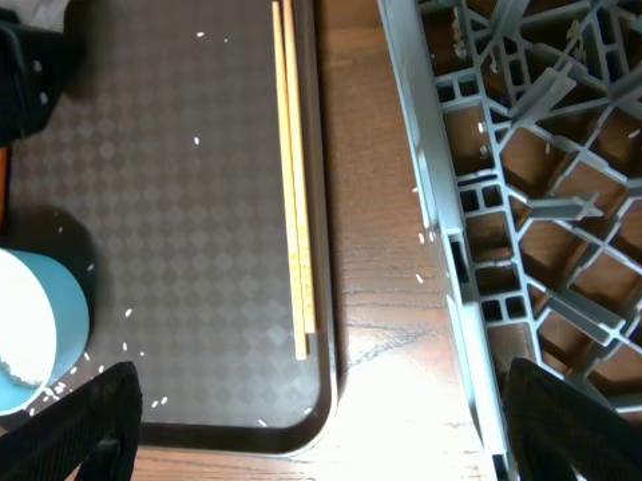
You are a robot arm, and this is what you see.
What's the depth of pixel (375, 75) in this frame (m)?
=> about 0.28m
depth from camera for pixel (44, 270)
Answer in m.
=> about 0.31m
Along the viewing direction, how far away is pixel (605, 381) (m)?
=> about 0.26m
